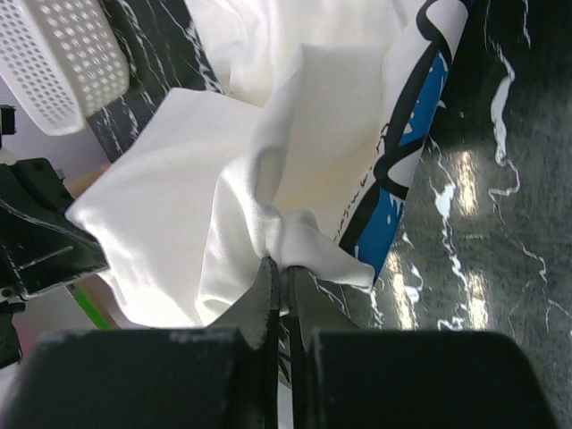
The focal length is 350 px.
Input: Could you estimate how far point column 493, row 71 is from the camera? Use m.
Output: 0.178 m or so.
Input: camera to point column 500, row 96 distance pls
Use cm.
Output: Estimated at 18.2 cm.
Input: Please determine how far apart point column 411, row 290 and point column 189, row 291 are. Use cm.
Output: ~20.0 cm
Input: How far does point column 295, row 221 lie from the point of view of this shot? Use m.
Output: Its depth is about 0.141 m.
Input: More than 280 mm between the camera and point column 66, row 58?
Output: Yes
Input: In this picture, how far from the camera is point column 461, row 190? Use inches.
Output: Approximately 8.9 in.
